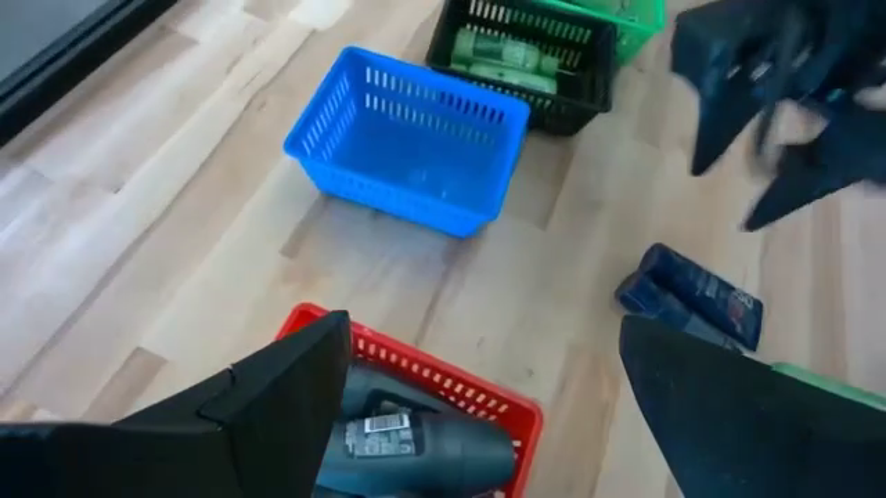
How do I reposition the tool tip sideways and up or down so it's aimed at the dark basket at pixel 533,62 (metres)?
Right 0.069 metres, up 0.080 metres.
how much distance between gripper fingers and the red basket at pixel 476,401
Answer in metres.
0.162 metres.
how far ahead along the gripper direction is the dark basket at pixel 533,62
Answer in metres.
0.354 metres.
